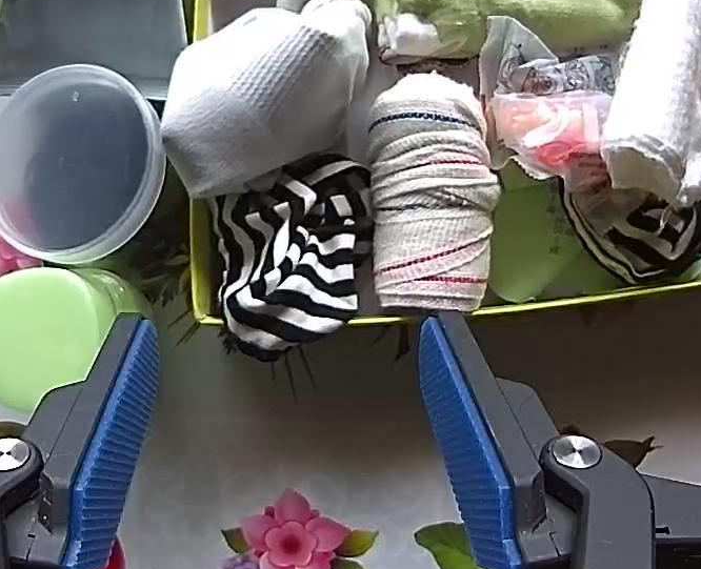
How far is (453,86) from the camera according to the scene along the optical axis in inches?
8.40

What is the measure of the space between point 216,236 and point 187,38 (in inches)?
3.26

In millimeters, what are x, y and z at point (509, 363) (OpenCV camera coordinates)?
(62, 32, 246)

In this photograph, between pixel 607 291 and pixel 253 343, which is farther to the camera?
pixel 607 291

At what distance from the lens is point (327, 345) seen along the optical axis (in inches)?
9.87

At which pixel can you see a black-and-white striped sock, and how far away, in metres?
(286, 267), 0.206 metres

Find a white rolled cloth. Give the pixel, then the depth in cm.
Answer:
(671, 67), 17.6 cm

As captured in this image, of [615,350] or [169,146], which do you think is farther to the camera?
[615,350]

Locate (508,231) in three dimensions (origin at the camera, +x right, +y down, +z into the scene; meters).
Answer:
(0.060, -0.018, 0.238)

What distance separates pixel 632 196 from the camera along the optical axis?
210mm

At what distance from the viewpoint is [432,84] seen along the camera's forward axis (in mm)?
215

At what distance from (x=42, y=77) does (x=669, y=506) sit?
0.226 meters

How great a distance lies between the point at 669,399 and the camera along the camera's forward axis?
0.240m

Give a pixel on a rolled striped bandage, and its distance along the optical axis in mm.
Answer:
(434, 204), 208 mm

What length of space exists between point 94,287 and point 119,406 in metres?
0.116

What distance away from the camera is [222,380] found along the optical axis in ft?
0.827

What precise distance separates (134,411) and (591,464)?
0.237 feet

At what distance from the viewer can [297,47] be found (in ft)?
0.649

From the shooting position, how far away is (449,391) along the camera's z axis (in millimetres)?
107

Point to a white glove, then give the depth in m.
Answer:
(260,88), 0.199 m
